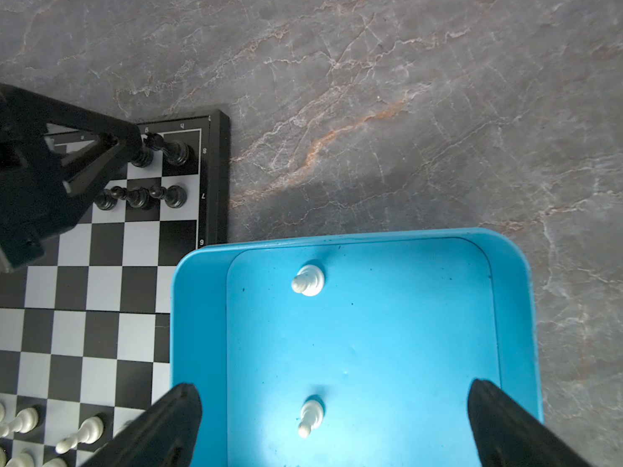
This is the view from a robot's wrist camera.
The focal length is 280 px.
### Of the white chessmen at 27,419 and the white pawn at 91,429, which one is farther from the gripper's fingertips?
The white chessmen.

### gripper too close to the blue tray at 418,319. which way should it move sideways, left or right?
Left.

### Does the gripper overshoot the blue tray at 418,319 with its fingertips when it advances 10 cm in its pointing direction? Reply YES or NO.
YES.

### Vertical direction only, in the image: which way is the blue tray at 418,319 from the white pawn, up or down?
Up.

